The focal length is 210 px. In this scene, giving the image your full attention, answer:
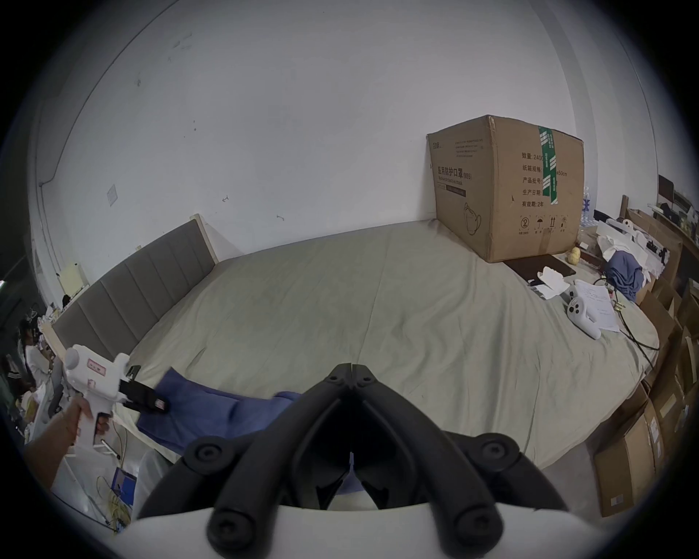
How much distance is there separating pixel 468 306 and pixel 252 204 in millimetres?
1235

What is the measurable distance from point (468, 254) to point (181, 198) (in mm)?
1738

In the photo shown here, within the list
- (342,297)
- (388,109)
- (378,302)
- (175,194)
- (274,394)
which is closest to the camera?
(274,394)

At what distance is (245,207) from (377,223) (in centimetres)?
82.0

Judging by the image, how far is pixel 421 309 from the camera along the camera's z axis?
499mm

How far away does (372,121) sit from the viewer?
883mm

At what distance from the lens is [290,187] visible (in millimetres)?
1083

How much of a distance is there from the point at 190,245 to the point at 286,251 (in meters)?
0.66

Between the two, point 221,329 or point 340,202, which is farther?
point 340,202

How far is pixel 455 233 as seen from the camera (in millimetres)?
880

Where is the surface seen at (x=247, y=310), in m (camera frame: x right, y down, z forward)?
(-0.350, 0.105, 0.655)

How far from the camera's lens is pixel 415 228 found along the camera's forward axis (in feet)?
3.35

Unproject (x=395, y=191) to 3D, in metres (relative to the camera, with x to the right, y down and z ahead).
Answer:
(0.264, -0.498, 1.086)

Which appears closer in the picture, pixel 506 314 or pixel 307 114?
pixel 506 314

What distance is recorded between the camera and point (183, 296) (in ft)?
3.08

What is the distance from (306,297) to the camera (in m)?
0.65

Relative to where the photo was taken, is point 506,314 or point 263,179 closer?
point 506,314

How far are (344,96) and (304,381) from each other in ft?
4.09

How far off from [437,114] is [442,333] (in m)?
1.14

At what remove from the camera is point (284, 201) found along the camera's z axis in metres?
1.12

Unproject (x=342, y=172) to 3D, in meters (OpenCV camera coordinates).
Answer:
(-0.035, -0.589, 1.039)

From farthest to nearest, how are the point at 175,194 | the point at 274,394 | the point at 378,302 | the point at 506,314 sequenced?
the point at 175,194
the point at 378,302
the point at 506,314
the point at 274,394

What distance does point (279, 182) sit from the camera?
106.6 cm
